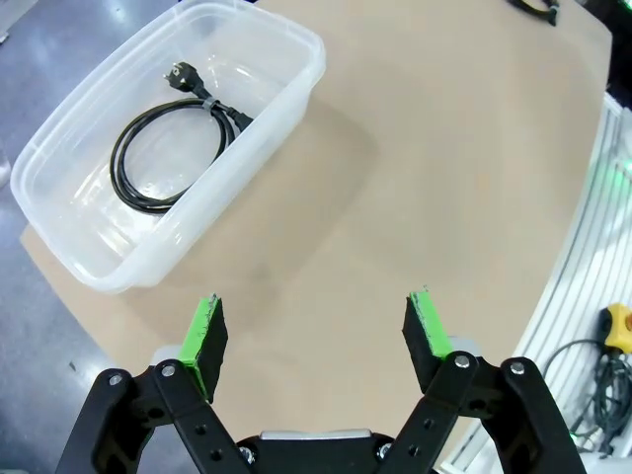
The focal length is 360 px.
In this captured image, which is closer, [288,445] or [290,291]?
[288,445]

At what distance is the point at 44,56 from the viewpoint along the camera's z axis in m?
1.563

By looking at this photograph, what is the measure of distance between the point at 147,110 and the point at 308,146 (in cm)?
21.7

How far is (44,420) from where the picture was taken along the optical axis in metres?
1.069

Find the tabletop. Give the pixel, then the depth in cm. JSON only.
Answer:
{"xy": [415, 168], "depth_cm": 42.1}

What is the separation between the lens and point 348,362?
0.357 m

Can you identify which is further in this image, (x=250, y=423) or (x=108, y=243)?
(x=108, y=243)

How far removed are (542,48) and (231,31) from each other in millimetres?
562

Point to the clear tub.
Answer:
(84, 259)

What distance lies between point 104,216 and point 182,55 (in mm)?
228

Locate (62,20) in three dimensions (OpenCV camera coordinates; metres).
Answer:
(-1.749, -1.538, 1.664)

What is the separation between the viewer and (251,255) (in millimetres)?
383

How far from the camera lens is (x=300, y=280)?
378mm

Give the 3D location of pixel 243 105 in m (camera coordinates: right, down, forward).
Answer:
(-0.092, -0.174, 0.424)

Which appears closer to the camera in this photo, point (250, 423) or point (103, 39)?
point (250, 423)

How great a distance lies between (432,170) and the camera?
422 mm

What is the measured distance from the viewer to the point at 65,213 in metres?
0.354

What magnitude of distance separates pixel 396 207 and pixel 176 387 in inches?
13.85

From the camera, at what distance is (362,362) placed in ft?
1.174
